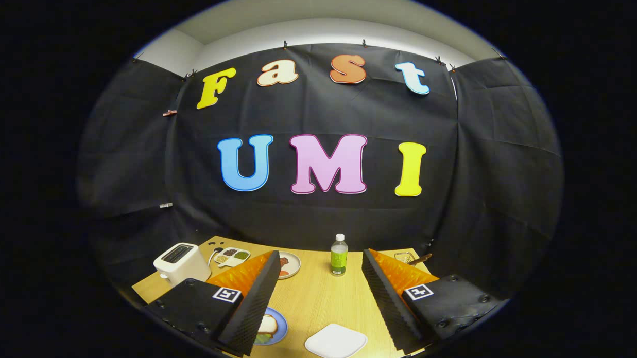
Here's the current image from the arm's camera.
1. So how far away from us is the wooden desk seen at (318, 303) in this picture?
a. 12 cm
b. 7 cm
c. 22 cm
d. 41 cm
d
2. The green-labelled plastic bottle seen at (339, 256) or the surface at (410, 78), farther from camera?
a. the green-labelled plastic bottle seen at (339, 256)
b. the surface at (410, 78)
b
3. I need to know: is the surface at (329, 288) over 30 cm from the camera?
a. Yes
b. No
a
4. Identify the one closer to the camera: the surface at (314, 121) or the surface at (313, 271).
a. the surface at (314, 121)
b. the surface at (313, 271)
b
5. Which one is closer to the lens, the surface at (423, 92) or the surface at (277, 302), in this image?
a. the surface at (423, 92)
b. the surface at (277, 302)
b
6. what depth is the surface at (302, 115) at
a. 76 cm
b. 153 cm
a
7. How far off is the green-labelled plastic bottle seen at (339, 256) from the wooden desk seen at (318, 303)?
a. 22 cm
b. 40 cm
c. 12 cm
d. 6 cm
a
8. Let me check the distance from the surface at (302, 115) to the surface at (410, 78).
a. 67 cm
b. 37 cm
a
